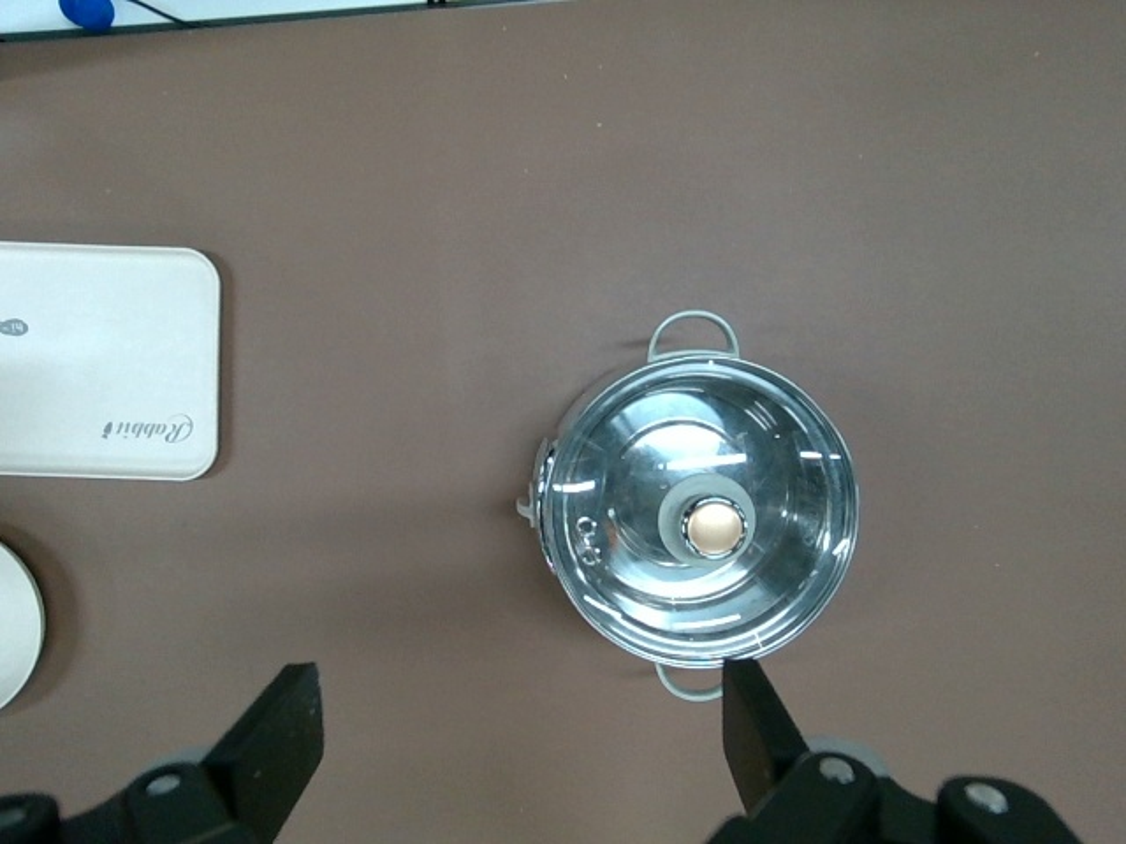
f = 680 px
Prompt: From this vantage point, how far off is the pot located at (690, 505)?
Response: 19.0 inches

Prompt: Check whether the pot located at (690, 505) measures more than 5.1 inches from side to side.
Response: yes

